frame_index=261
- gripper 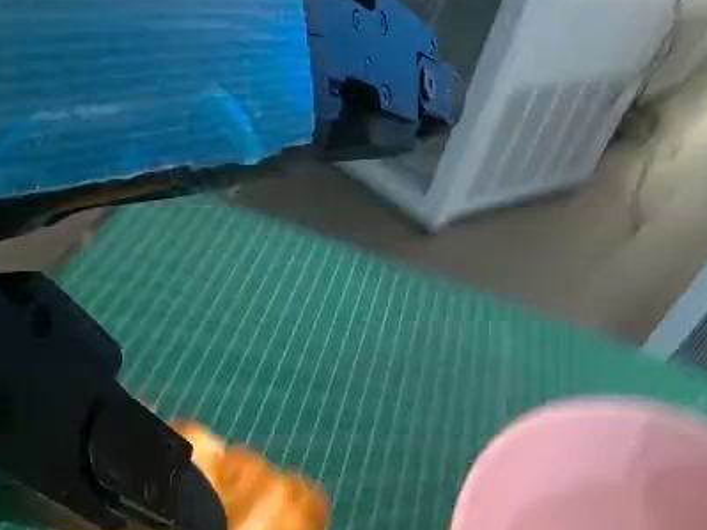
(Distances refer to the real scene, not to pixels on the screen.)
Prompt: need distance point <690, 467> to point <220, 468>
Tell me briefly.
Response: Somewhere around 191 millimetres.

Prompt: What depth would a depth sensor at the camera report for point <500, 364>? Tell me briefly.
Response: Looks like 411 millimetres.

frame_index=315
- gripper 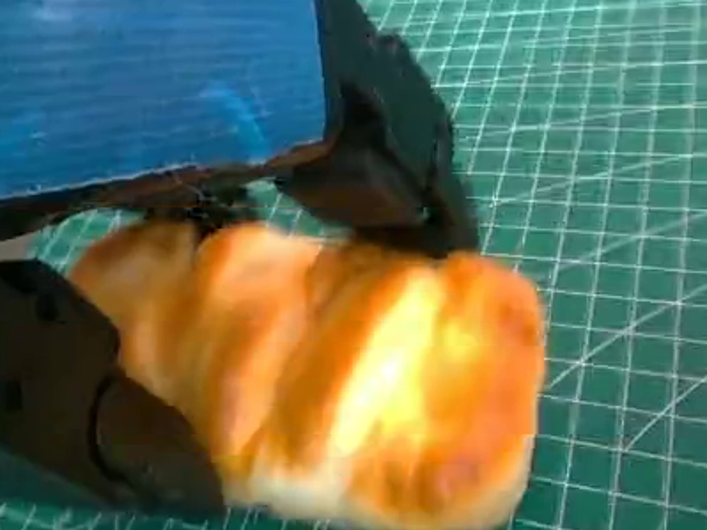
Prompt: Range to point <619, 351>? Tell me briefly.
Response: It's 160 millimetres away.

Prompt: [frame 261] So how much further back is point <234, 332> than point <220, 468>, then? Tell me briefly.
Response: By about 115 millimetres.

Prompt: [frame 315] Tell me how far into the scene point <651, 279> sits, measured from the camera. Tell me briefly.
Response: Looks like 169 millimetres.

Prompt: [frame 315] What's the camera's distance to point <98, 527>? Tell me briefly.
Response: 166 millimetres or so.

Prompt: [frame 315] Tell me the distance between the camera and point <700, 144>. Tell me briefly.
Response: Looks like 189 millimetres.

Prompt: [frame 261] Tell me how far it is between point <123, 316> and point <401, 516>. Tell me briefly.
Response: It's about 176 millimetres.

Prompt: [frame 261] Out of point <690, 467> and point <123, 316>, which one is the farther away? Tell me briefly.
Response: I'd go with point <123, 316>.

